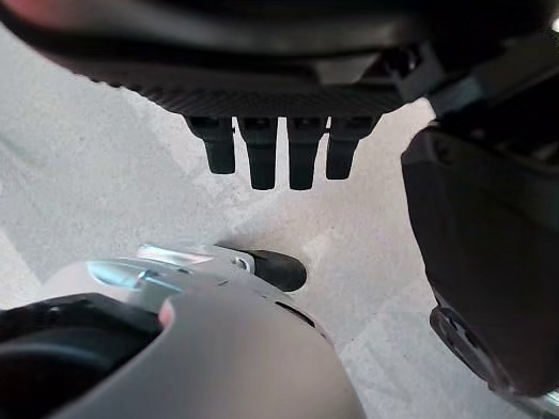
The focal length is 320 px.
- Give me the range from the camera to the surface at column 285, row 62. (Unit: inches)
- 2 inches.
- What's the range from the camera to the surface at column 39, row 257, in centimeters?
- 56 centimeters.
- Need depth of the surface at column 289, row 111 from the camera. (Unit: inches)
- 3 inches.
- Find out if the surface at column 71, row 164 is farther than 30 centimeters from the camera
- Yes.
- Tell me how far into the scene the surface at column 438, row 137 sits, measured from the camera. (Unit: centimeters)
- 6 centimeters.
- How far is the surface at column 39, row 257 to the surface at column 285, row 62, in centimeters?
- 66 centimeters.
